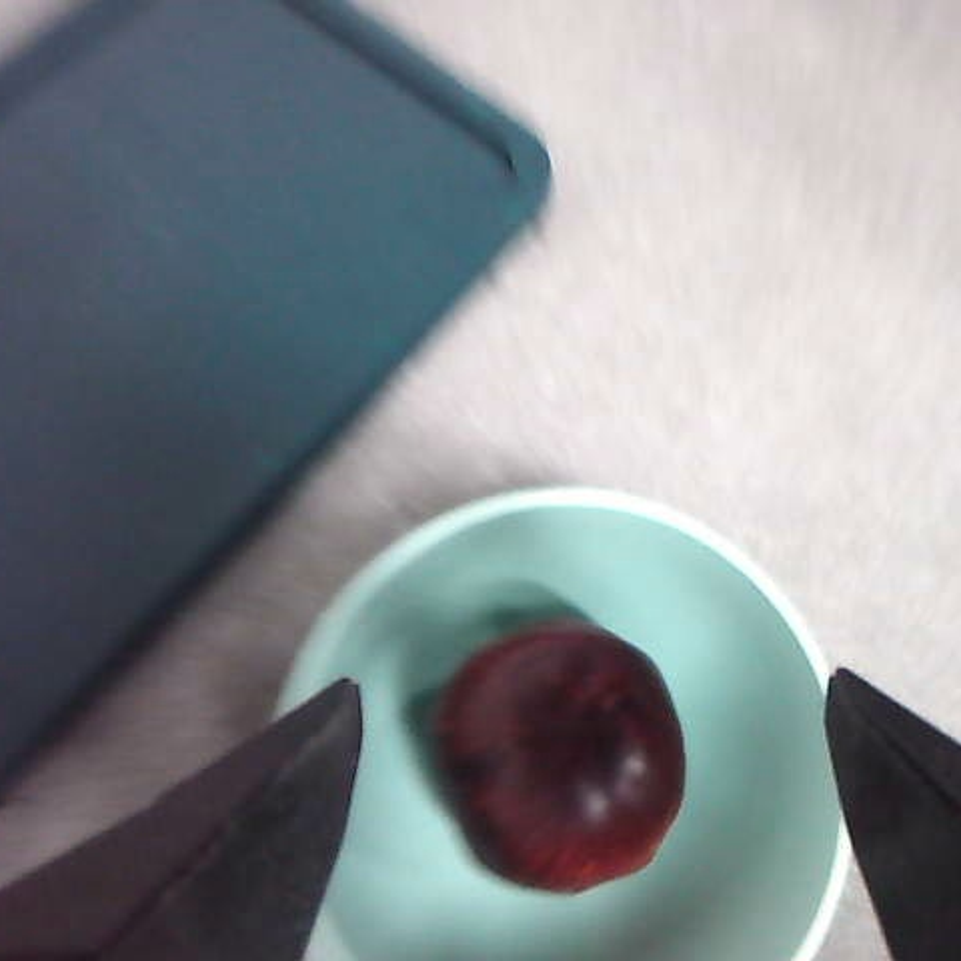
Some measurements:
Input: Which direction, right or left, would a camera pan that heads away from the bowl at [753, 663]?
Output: left
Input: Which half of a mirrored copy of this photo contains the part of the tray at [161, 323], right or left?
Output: right
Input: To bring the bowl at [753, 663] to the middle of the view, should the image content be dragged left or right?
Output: left
